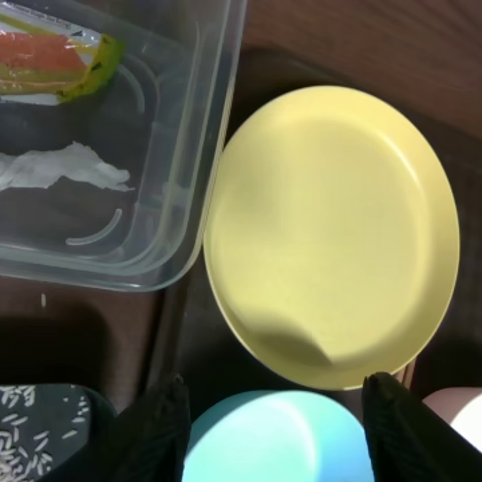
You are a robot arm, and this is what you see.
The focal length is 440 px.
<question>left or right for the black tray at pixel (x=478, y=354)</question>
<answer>Right</answer>
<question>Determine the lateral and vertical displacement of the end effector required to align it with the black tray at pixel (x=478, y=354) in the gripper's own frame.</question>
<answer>Right: 161 mm, down: 156 mm</answer>
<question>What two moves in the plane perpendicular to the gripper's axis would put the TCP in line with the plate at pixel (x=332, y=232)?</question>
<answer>Right: 39 mm, down: 47 mm</answer>
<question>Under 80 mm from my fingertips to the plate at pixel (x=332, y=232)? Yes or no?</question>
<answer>No</answer>
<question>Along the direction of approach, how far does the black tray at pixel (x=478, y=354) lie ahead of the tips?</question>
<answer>195 mm</answer>
